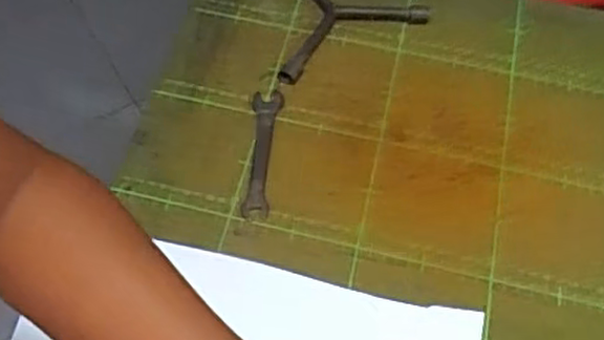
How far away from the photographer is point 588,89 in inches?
25.95

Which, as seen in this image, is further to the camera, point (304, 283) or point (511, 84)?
point (511, 84)

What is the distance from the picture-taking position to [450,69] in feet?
2.19

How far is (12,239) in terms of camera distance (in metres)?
0.37

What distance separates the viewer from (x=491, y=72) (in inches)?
26.21

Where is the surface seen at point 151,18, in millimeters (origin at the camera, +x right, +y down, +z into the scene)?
(-394, -398, 1903)

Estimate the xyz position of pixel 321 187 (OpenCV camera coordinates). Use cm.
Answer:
(1.6, 1.4, 59.4)

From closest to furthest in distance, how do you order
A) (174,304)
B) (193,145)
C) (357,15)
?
(174,304)
(193,145)
(357,15)

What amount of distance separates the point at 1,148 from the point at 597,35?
52.7 cm

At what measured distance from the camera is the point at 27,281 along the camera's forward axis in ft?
1.25

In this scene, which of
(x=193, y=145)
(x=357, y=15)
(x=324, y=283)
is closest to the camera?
(x=324, y=283)

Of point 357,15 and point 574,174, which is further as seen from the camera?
point 357,15

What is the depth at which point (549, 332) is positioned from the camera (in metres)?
0.55

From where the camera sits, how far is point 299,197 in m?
0.59

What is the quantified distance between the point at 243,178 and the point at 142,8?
1432 millimetres

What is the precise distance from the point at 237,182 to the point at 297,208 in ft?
0.17

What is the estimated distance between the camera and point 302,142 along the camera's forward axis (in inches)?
24.32

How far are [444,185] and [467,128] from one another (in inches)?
2.34

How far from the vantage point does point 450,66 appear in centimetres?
67.0

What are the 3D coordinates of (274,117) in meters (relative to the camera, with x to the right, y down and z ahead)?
(-0.024, -0.045, 0.626)

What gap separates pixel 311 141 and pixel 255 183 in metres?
0.06

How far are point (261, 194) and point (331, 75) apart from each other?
13.7 centimetres

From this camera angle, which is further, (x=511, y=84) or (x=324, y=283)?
(x=511, y=84)
